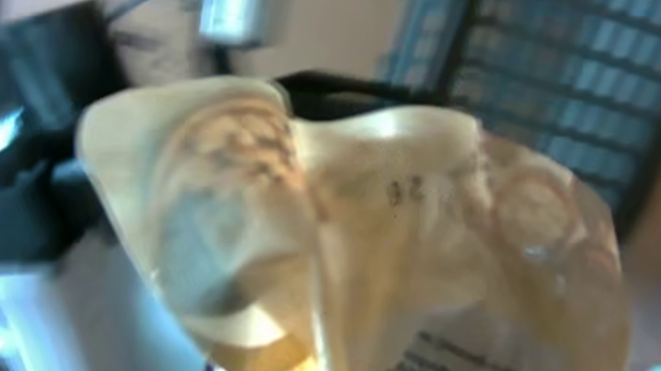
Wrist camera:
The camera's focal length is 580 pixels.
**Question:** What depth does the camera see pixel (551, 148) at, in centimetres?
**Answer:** 55.1 cm

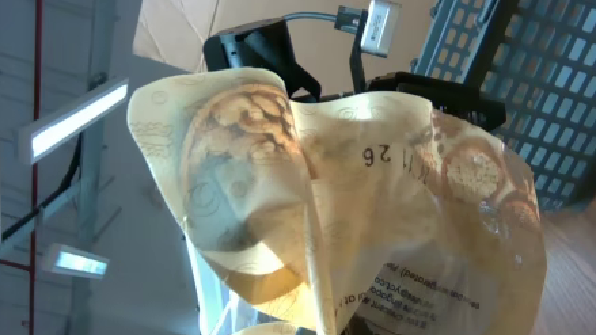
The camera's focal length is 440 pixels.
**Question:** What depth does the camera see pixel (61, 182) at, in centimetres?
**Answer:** 441.7 cm

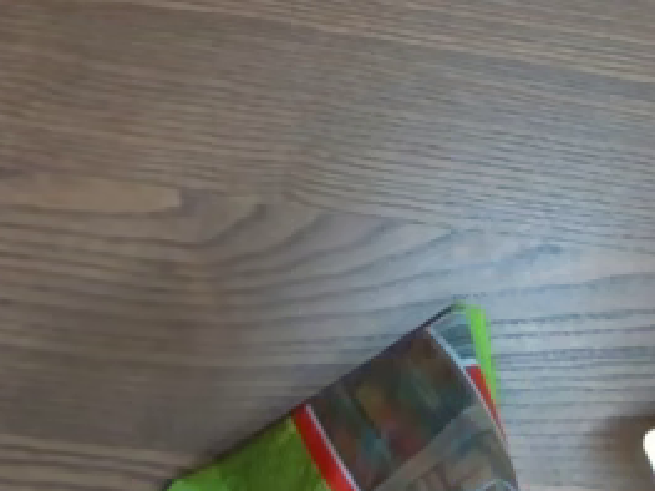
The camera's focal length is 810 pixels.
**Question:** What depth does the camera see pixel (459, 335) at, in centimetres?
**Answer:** 37.3 cm

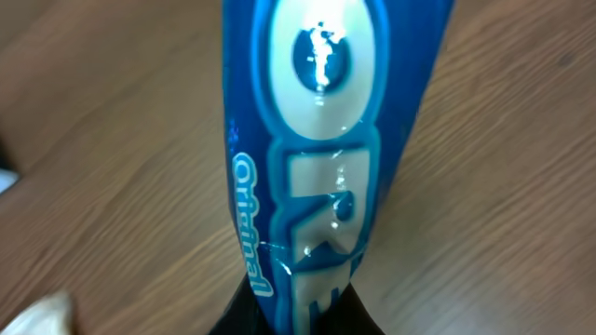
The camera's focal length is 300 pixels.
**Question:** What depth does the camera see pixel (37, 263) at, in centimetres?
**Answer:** 37.2 cm

